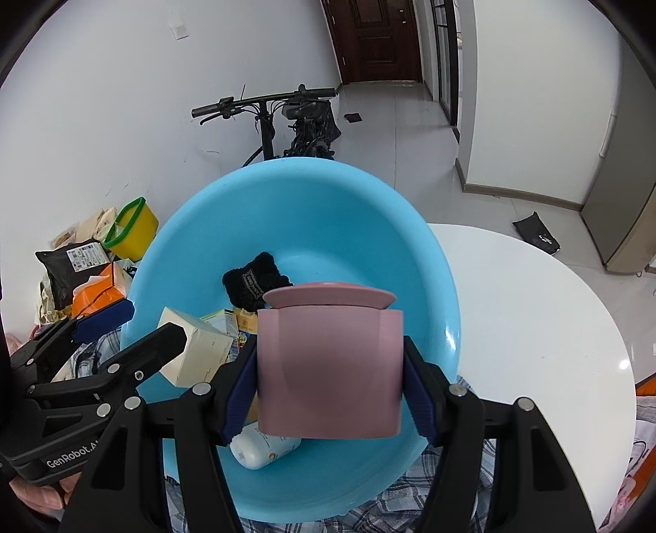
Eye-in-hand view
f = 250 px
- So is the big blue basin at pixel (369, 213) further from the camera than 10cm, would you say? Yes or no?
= Yes.
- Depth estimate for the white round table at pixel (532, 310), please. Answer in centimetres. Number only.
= 23.8
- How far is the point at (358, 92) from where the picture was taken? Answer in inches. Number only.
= 107.0
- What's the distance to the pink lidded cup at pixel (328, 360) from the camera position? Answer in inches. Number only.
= 3.5
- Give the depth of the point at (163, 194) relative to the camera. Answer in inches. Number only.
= 31.7
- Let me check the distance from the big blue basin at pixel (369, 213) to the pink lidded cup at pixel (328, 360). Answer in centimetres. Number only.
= 13.1
